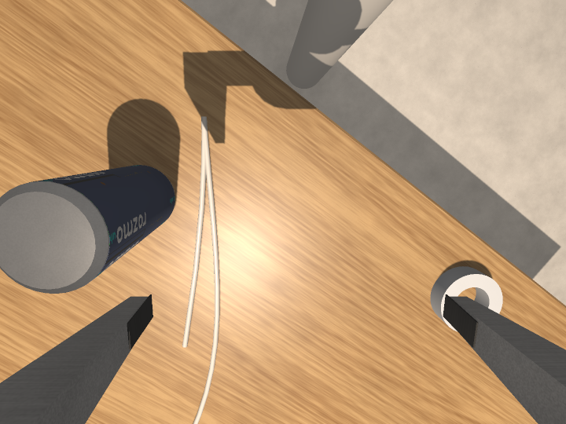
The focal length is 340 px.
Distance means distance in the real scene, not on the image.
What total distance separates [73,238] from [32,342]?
22.2 centimetres

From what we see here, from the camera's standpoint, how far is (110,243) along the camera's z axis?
159mm

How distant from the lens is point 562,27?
86.7cm

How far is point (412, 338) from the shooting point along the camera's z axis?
1.065 ft

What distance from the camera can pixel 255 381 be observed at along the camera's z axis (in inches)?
12.69

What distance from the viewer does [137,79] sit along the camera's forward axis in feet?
0.867

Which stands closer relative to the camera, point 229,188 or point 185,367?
point 229,188

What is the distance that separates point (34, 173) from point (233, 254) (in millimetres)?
172

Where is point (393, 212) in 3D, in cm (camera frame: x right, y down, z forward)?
(9.7, 0.0, 29.9)

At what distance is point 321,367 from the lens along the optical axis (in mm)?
324

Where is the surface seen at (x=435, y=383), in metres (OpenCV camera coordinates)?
(0.151, 0.170, 0.336)

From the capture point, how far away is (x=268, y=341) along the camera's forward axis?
315 millimetres

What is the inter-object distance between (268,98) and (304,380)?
0.260m

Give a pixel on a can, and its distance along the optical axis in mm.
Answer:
[79, 224], 150 mm

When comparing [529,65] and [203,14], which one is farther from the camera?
[529,65]

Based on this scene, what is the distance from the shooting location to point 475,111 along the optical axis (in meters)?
0.894

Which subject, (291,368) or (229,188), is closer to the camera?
(229,188)

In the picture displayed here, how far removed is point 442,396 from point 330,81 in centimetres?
72.9
